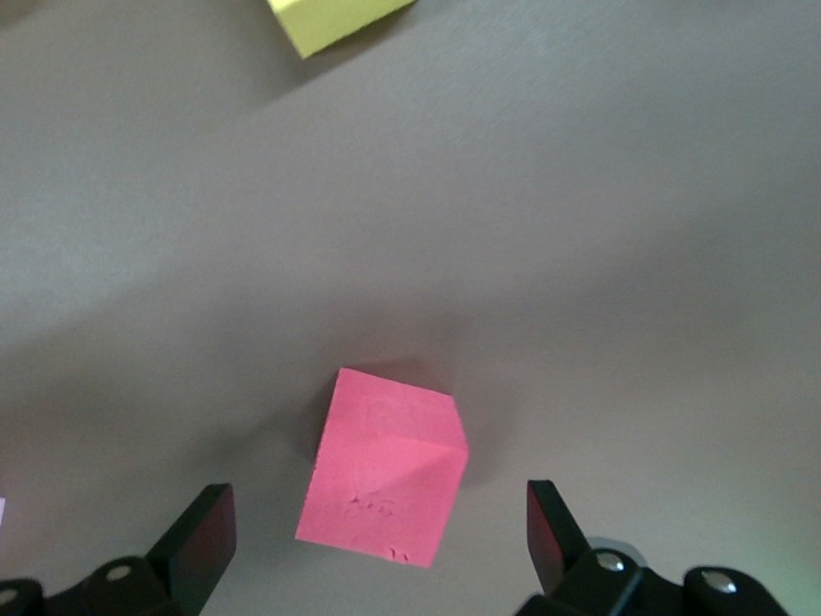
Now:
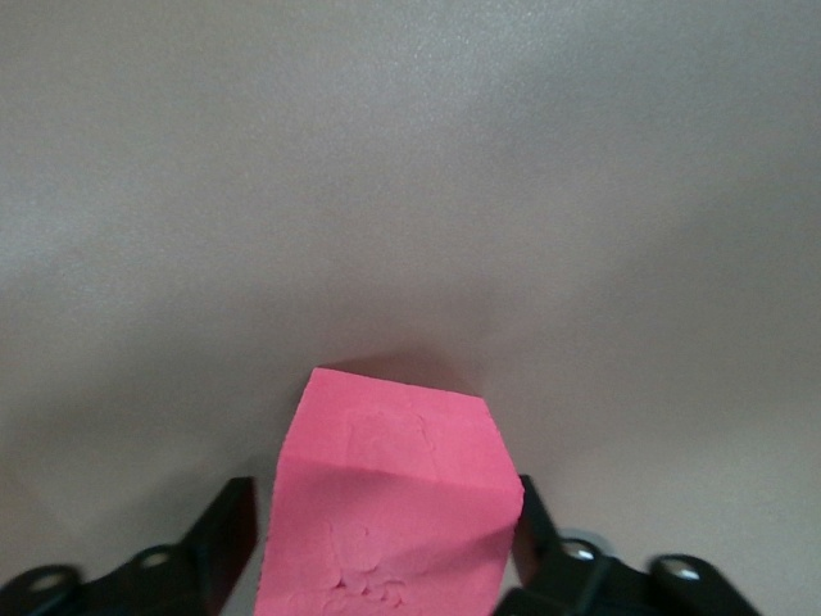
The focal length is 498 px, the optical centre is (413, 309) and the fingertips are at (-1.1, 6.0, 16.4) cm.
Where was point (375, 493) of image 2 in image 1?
[380, 446]
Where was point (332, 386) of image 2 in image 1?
[354, 381]
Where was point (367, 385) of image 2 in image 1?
[376, 382]
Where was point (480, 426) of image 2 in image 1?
[447, 413]
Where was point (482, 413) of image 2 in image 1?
[450, 405]
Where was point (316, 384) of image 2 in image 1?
[343, 378]
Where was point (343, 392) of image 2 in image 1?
[361, 384]
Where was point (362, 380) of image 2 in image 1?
[373, 378]
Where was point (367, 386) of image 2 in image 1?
[376, 382]
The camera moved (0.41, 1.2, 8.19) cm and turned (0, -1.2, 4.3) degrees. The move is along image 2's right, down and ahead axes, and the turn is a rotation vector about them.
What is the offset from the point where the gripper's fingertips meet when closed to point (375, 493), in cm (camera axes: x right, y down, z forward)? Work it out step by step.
In image 1: (380, 446)
Lens distortion: small
Without the rotation = (380, 446) rotated by (0, 1.2, -4.3) degrees = (401, 448)
Disparity in y = 448 - 493 = -45 px
Pixels from centre = 448 - 309 = 139 px
Depth = (focal length * move down - pixels from centre * move ahead) / disparity = (498 * 1.2 - 139 * 8.19) / (-45) = (597.6 - 1138.41) / (-45) = -540.81 / (-45) = 12.0 cm
Right of the camera = (x - centre x) * depth / focal length = (375 - 413) * 12.0 / 498 = -0.9 cm
Down from the camera = (y - centre y) * depth / focal length = (493 - 309) * 12.0 / 498 = 4.4 cm
Offset = (right, down, depth) - fingertips = (-0.9, 4.4, 12.0) - (-1.1, 6.0, 16.4) = (0.2, -1.6, -4.4) cm
If I closed now, would that point be between the fingertips? no
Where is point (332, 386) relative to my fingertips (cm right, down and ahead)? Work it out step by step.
In image 1: (354, 381)
Lens distortion: small
Without the rotation = (354, 381) rotated by (0, 1.2, -4.3) degrees = (370, 385)
Disparity in x = 370 - 332 = 38 px
Pixels from centre = 370 - 413 = -43 px
Depth = (focal length * move right - pixels from centre * move ahead) / disparity = (498 * 0.41 - (-43) * 8.19) / 38 = (204.18 - (-352.17)) / 38 = 556.35 / 38 = 14.6 cm
Right of the camera = (x - centre x) * depth / focal length = (332 - 413) * 14.6 / 498 = -2.4 cm
Down from the camera = (y - centre y) * depth / focal length = (386 - 309) * 14.6 / 498 = 2.3 cm
Offset = (right, down, depth) - fingertips = (-2.4, 2.3, 14.6) - (-1.1, 6.0, 16.4) = (-1.3, -3.7, -1.8) cm
If I closed now, would that point be between the fingertips? no
